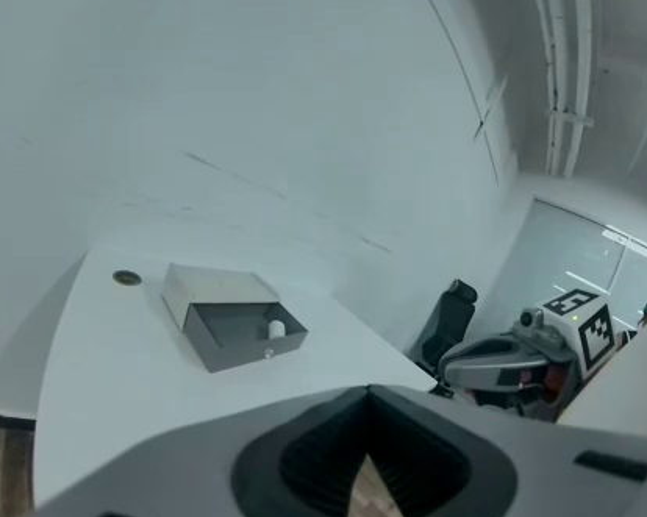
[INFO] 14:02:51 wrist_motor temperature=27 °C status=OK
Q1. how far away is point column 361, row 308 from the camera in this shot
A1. 125.5 centimetres

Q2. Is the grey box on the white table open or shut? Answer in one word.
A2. Open

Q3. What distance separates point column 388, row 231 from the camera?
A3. 110.6 centimetres

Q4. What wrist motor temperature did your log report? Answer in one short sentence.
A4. The log reported a wrist motor temperature of 27 °C.

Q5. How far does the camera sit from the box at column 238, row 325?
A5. 51.6 centimetres

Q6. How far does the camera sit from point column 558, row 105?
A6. 100.0 centimetres

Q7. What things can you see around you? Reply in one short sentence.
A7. I see a white table, a grey box with a small white object in it, a black chair, and a device with black-and-white square markers.

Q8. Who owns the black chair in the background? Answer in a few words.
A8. I can't tell from the photo.

